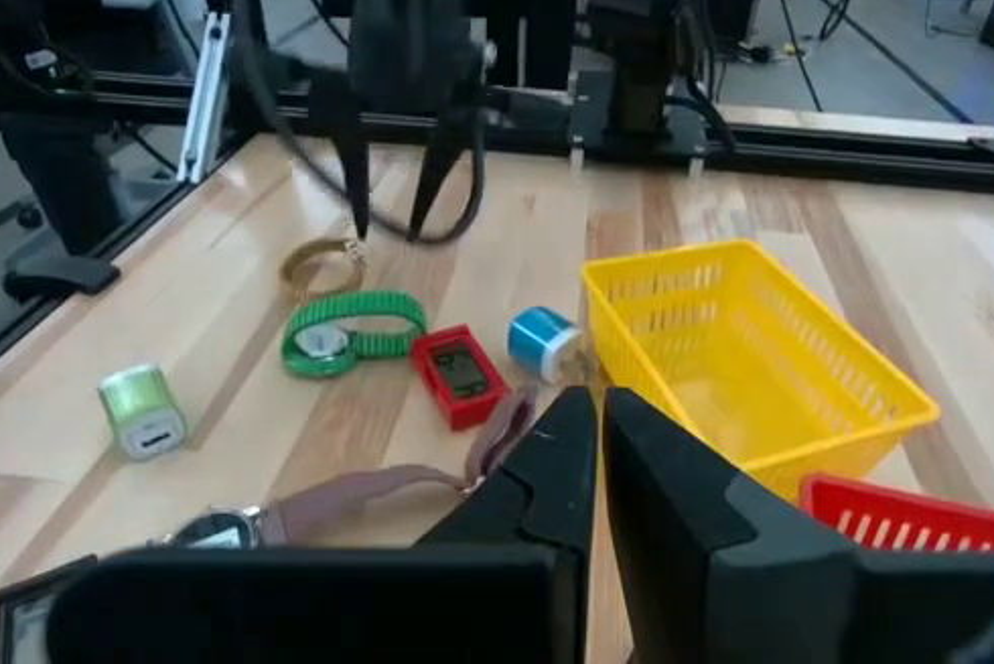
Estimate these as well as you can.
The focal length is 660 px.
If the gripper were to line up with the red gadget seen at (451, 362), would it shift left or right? I'd say left.
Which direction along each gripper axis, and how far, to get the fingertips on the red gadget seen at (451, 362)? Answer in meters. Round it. Move the gripper 0.06 meters left, 0.10 meters down and 0.23 meters forward.
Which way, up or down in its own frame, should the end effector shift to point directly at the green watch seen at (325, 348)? Shift down.
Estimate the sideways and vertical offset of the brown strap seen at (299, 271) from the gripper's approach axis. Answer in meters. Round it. Go 0.17 meters left and 0.08 meters down.
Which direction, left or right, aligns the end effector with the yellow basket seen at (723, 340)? It's right for the yellow basket seen at (723, 340).
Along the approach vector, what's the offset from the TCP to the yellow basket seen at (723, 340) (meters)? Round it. About 0.26 meters, forward only.
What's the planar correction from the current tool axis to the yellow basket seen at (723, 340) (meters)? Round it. Move 0.10 meters right and 0.10 meters down.
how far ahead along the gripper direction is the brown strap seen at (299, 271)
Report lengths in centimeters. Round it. Still 33 centimeters.
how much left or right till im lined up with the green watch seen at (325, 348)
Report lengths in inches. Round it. 5 inches left, more or less.
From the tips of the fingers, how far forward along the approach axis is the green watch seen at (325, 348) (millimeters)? 239 millimeters.
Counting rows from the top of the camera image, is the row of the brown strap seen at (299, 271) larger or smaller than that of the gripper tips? The row number is smaller for the brown strap seen at (299, 271).
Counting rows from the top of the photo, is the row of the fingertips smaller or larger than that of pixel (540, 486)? The row number is smaller for the fingertips.
